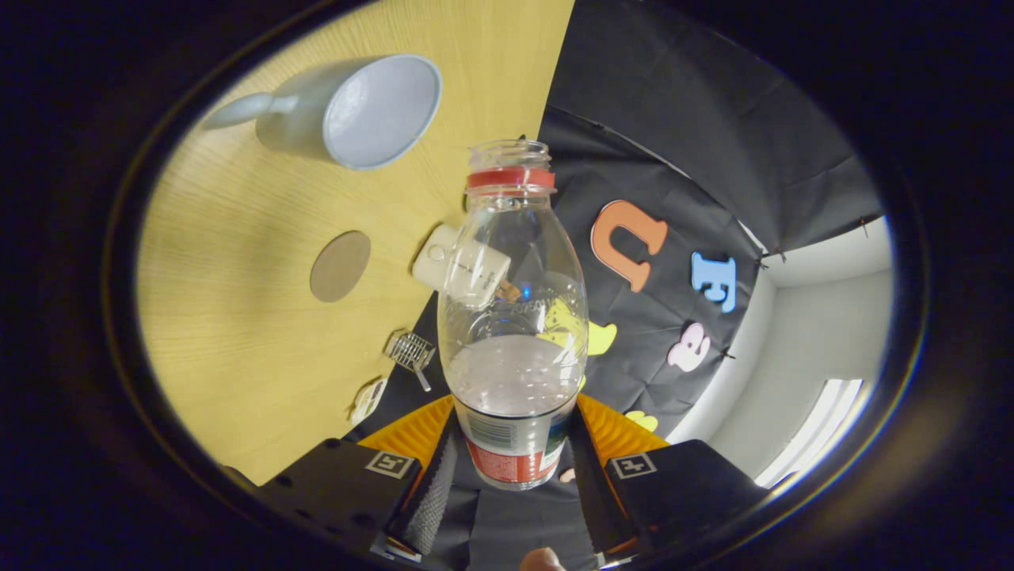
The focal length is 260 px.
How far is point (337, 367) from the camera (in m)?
0.426
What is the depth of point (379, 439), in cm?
8.3
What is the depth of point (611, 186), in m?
0.880
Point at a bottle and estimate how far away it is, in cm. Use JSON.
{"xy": [512, 310], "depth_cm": 8.8}
